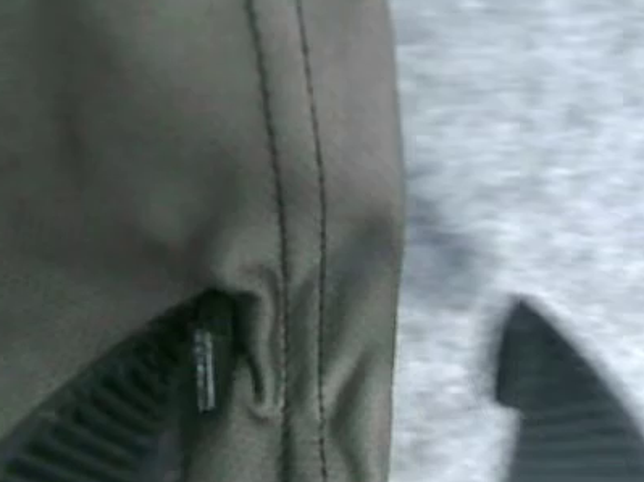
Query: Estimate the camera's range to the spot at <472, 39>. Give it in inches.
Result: 5.0 in
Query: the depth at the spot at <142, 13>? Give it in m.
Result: 0.130 m
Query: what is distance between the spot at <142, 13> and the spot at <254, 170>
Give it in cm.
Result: 3.5 cm
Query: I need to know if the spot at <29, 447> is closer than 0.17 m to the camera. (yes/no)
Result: yes
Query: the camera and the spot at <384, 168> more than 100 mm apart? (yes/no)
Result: yes
